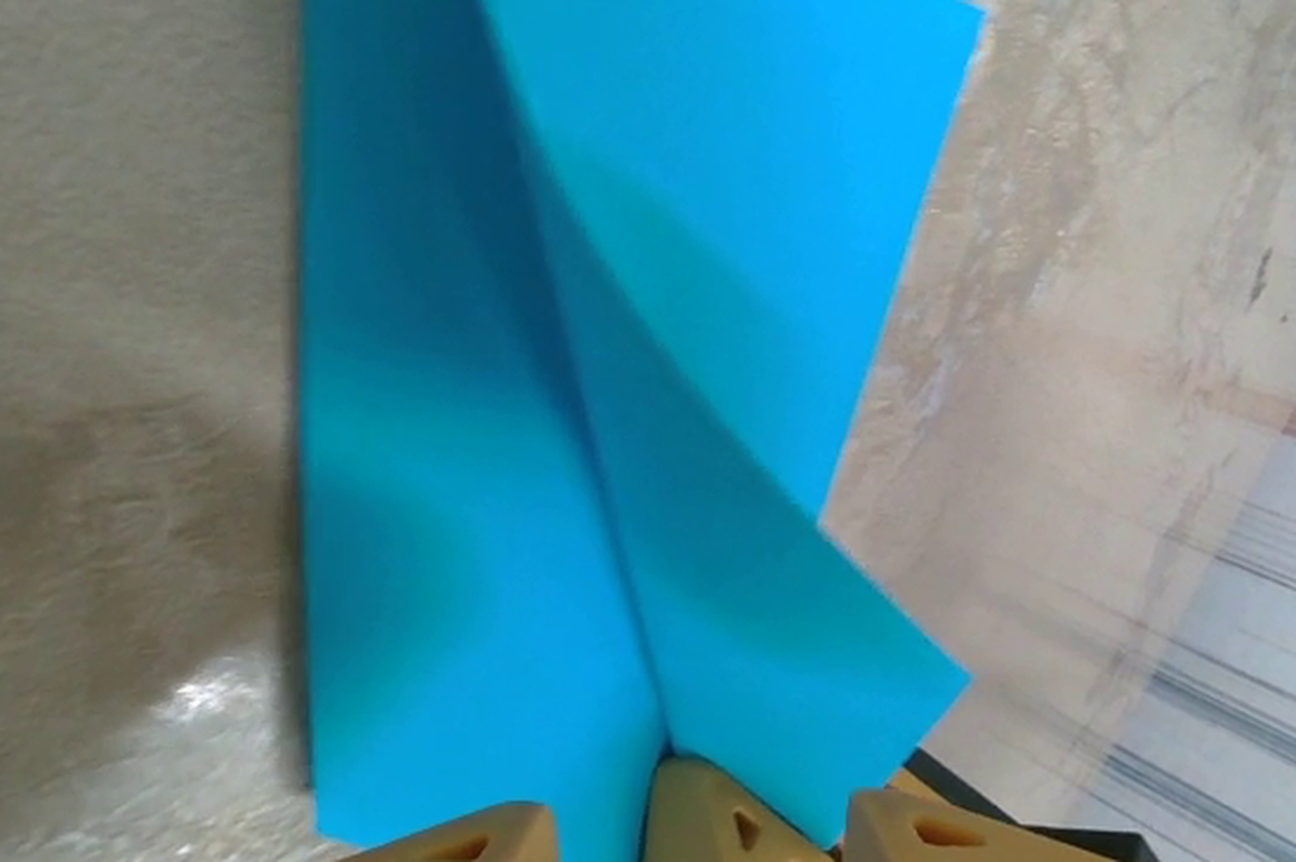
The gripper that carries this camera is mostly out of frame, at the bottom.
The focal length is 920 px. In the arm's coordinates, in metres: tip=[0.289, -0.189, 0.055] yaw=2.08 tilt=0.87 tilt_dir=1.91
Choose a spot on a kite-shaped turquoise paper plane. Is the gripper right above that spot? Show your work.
Kite-shaped turquoise paper plane: at (618, 173)
Going straight down, the gripper lands at: (464, 662)
Error right in the picture ≈ 0.028 m
Error up in the picture ≈ 0.054 m
Picture right, in the arm's axes = (cos(yaw), sin(yaw)) = (cos(2.08), sin(2.08)) = (-0.487, 0.873)
Picture up, in the arm's axes = (-sin(yaw), cos(yaw)) = (-0.873, -0.487)
Move = error right × picture right + error up × picture up = 0.028 × (-0.487, 0.873) + 0.054 × (-0.873, -0.487) = (-0.061, -0.002) m
Goal = tip + move = (0.289, -0.189) + (-0.061, -0.002) = (0.228, -0.191) m
Distance to move = √((-0.061)² + (-0.002)²) = 0.061 m
Lined up (within 0.02 m)? 0.061 ≥ 0.02, so no
